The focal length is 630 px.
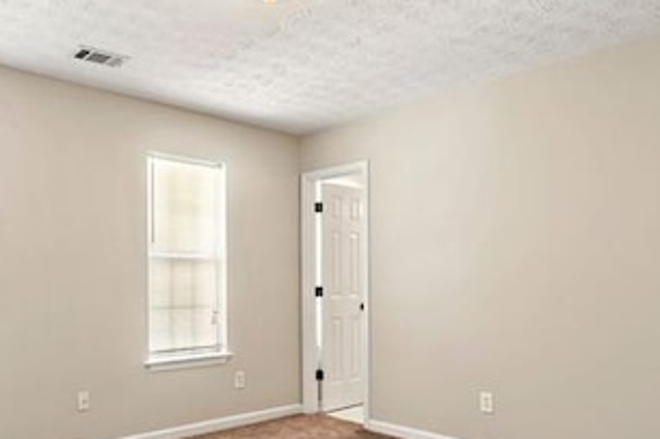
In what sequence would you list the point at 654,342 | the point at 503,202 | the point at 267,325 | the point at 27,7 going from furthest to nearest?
the point at 267,325 → the point at 503,202 → the point at 654,342 → the point at 27,7

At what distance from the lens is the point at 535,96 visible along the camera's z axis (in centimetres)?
410

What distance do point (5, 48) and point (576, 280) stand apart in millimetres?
3499

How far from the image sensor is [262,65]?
3.86 meters

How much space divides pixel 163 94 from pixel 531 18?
7.61ft

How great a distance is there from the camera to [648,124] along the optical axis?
3.64m

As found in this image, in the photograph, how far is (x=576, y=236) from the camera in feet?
12.7

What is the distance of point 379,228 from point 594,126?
1.61 meters

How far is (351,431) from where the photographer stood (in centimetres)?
472

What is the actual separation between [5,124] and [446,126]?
2.86 m

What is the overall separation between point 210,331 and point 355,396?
5.63 ft

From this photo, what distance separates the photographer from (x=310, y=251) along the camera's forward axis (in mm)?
5439

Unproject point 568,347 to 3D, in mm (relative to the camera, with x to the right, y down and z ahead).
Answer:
(1385, 770, 3831)

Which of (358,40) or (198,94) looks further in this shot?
(198,94)

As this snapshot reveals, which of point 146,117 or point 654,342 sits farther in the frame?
point 146,117

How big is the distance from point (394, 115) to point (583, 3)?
177cm

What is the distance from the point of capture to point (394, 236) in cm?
477

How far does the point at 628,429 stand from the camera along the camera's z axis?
354 cm

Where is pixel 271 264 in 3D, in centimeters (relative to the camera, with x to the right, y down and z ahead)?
(-50, 39, 519)

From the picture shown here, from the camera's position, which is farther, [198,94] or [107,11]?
[198,94]

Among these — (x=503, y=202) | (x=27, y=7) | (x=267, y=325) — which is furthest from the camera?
(x=267, y=325)

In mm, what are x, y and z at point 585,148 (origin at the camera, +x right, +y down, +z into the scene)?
(1442, -386, 3871)

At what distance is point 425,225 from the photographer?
4.60 m
